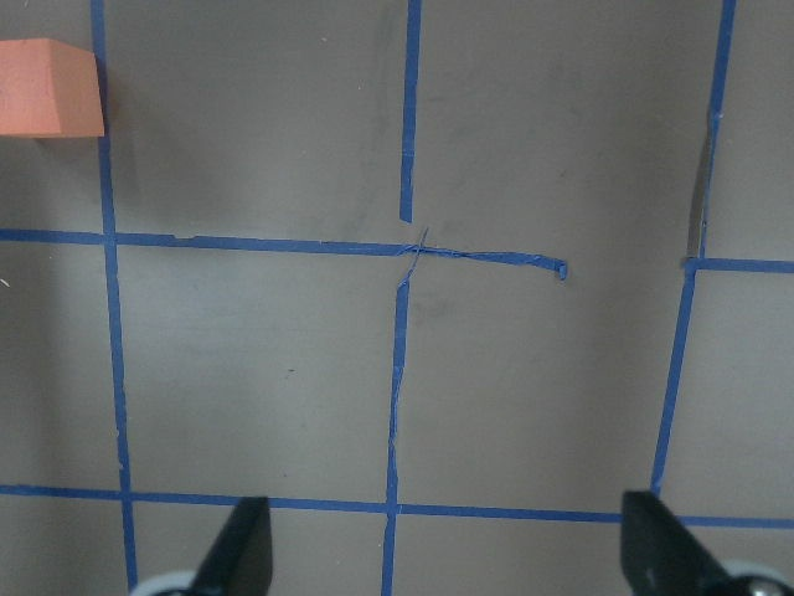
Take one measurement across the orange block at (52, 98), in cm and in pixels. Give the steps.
Actual size ≈ 6.6 cm
Edges: (52, 40), (52, 137)
Size in the image = 137 − 40 = 97 px
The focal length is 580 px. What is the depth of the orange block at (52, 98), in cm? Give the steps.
Distance = focal length × actual size ÷ size in the image = 580 × 6.6 ÷ 97 = 39.5 cm
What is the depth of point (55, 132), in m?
0.402
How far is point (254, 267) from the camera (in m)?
0.482
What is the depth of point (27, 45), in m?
0.391
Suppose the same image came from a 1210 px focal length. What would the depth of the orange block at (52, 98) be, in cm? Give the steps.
Distance = focal length × actual size ÷ size in the image = 1210 × 6.6 ÷ 97 = 82.3 cm
